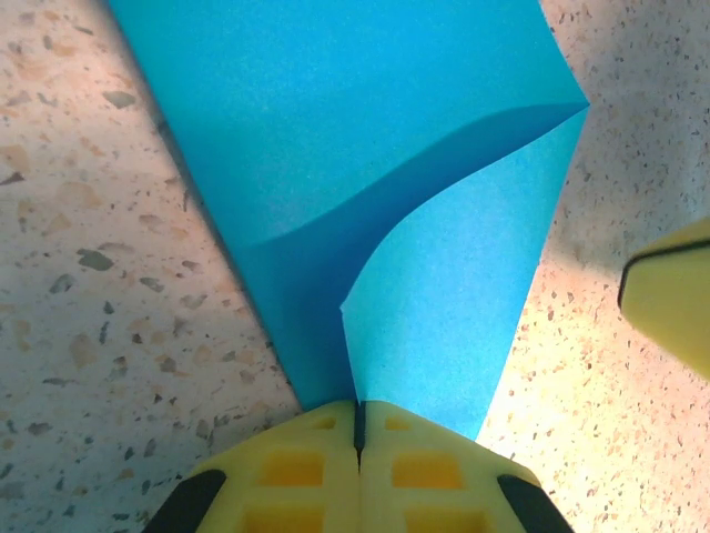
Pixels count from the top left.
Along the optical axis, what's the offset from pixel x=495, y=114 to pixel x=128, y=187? -35 mm
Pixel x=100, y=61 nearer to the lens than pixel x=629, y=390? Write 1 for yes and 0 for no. 1
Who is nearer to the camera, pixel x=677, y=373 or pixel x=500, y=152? pixel x=500, y=152
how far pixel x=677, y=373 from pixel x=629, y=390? 32 mm
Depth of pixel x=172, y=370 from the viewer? 77 mm
